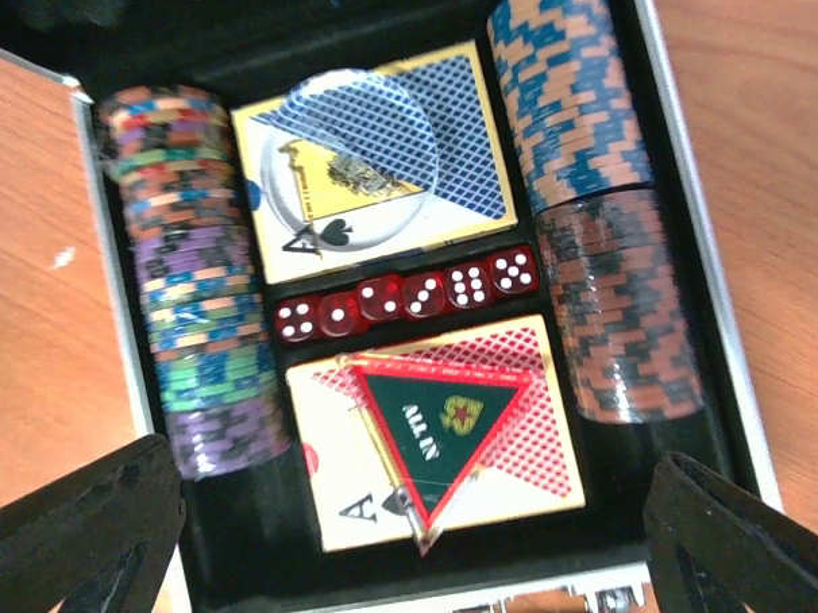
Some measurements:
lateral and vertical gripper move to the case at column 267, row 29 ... Left: 5.1cm, up: 6.8cm.
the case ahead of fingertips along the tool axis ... 12.7cm.
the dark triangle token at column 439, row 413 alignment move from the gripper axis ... Right: 0.7cm, down: 4.5cm.
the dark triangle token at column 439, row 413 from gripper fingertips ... 8.0cm.
